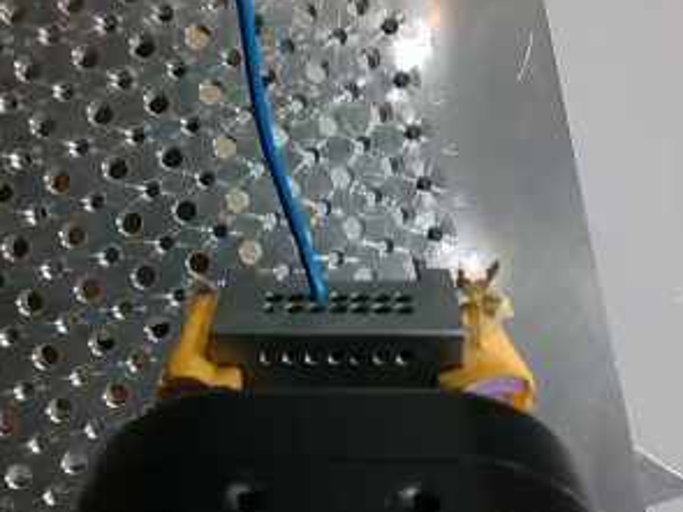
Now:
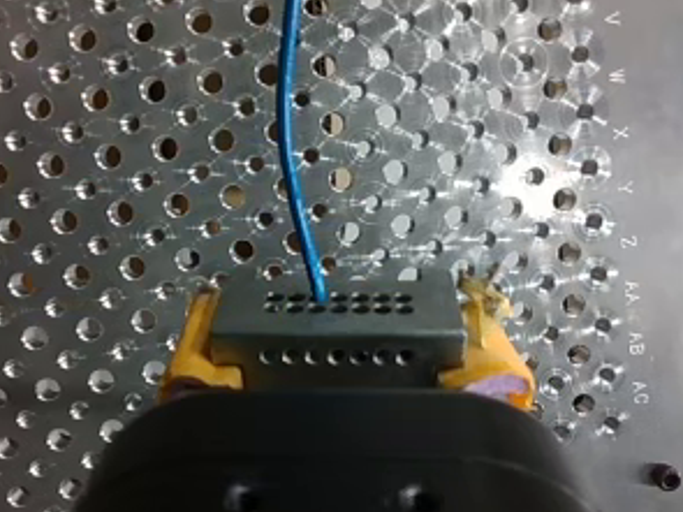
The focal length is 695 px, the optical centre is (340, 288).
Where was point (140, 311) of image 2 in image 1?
[14, 466]
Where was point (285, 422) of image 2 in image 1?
on the gripper
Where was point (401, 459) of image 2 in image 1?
on the gripper
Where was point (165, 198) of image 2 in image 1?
[34, 349]
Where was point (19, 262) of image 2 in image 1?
out of view
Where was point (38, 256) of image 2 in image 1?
out of view
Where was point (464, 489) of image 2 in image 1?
on the gripper
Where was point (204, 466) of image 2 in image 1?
on the gripper
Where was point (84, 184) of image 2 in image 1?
out of view
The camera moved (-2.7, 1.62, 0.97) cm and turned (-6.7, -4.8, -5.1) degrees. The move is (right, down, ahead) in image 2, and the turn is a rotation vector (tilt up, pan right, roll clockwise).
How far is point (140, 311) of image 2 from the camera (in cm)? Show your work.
Match in image 1: (14, 466)
Lens distortion: small
Corrected for the turn = (14, 466) rotated by (6.7, 4.8, 5.1) degrees = (78, 352)
Parallax in x = 78 - 140 = -62 px
Pixels from centre = 78 - 340 = -262 px
Depth = (focal length · move right - pixels from centre · move ahead) / parallax = (695 · (-2.7) - (-262) · 0.97) / (-62) = (-1876.5 - (-254.14)) / (-62) = -1622.36 / (-62) = 26.2 cm
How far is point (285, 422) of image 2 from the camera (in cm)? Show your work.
Match in image 1: it moves with the camera, so can't triangulate
Estimated depth ≈ 8.6 cm
